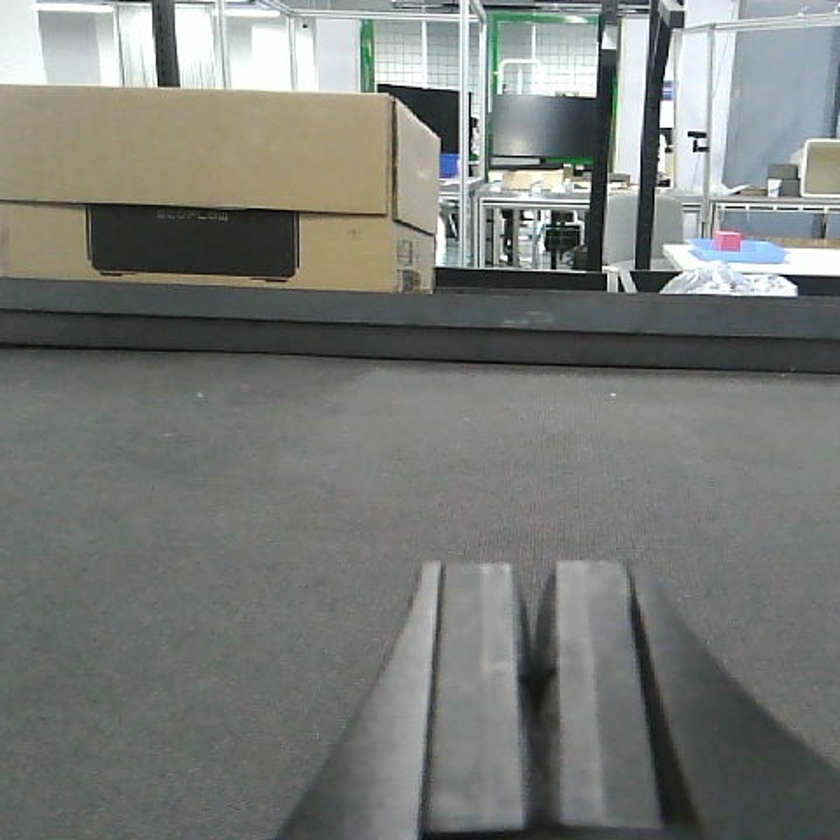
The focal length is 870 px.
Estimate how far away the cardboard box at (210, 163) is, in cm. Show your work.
Physical size ≈ 20.8 cm
Endpoints: (207, 282), (213, 92)
Apparent size = √((213 - 207)² + (282 - 92)²) = 190 px
Depth = focal length · physical size / apparent size = 870 · 20.8 / 190 = 95.2 cm
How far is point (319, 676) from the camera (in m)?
0.40
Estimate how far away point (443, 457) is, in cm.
68.1
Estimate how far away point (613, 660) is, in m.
0.09
